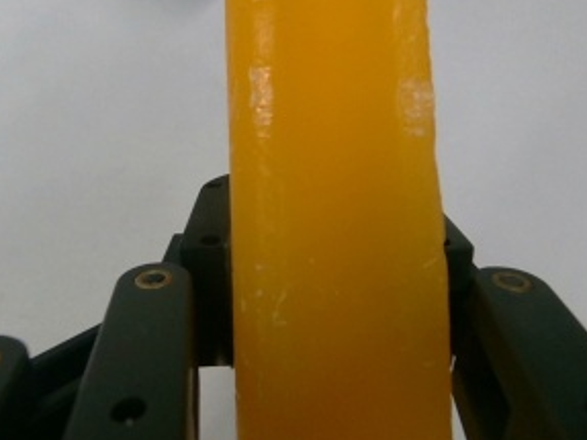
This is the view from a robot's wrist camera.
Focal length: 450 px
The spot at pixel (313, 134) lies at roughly 70 millimetres from the camera.
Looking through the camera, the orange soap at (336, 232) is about 70 millimetres away.
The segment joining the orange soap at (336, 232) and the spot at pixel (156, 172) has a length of 139 millimetres.
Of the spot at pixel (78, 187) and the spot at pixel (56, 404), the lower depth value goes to the spot at pixel (56, 404).
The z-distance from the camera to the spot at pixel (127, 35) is 201 millimetres.
